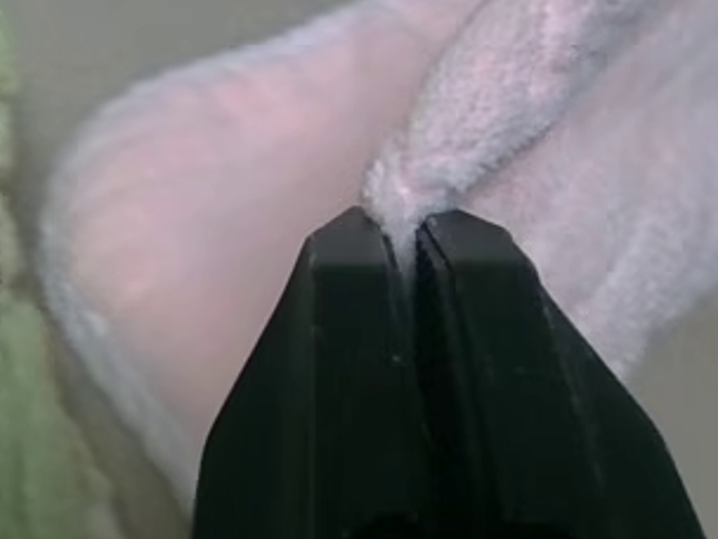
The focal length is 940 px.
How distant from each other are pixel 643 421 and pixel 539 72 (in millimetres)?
44

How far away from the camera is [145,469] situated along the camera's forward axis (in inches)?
5.93

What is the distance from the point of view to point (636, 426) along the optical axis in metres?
0.070

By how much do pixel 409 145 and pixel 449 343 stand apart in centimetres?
2.9

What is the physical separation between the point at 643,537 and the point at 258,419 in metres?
0.027

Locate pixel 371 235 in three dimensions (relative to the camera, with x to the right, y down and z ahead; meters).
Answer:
(0.001, -0.003, 0.089)

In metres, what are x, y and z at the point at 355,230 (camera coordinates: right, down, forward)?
(0.000, -0.004, 0.089)

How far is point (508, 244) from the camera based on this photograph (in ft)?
0.279

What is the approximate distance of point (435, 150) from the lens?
95 mm

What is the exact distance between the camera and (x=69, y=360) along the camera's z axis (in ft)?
0.519

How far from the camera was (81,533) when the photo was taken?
12.7cm

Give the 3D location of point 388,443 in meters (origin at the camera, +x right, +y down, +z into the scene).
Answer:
(0.002, 0.012, 0.066)

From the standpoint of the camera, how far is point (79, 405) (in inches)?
6.12

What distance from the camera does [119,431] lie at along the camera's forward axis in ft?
0.504

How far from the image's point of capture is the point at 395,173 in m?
0.095
